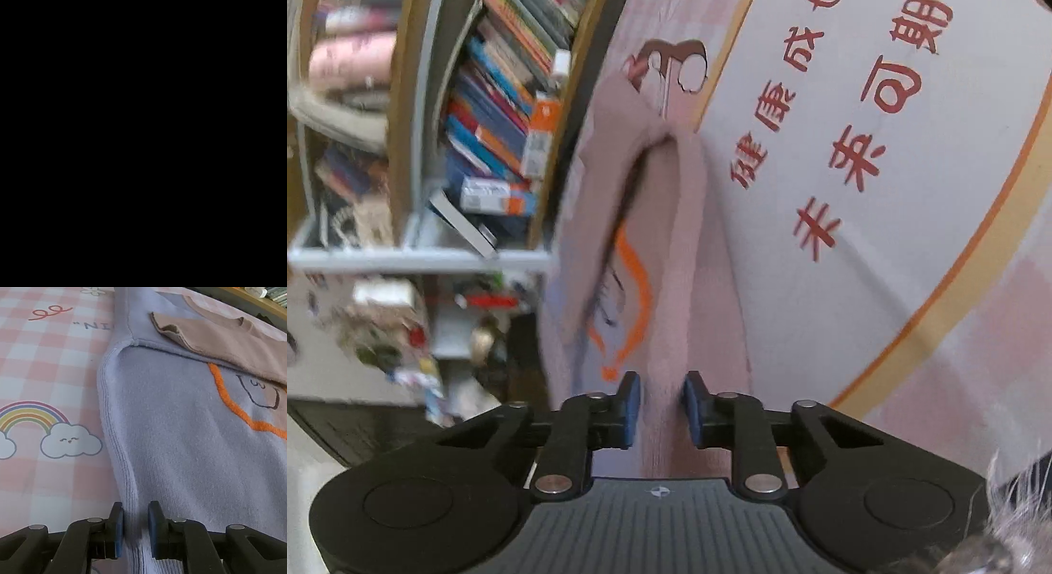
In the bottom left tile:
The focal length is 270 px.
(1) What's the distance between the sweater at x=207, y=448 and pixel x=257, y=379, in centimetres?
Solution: Approximately 17.2 cm.
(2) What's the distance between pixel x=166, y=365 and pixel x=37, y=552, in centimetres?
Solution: Approximately 22.6 cm.
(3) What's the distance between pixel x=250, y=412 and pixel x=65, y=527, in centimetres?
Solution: Approximately 21.5 cm.
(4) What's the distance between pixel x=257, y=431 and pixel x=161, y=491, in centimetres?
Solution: Approximately 13.3 cm.
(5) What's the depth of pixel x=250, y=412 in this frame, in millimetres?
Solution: Approximately 268 mm.
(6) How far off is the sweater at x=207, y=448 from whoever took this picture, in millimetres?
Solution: Approximately 207 mm.
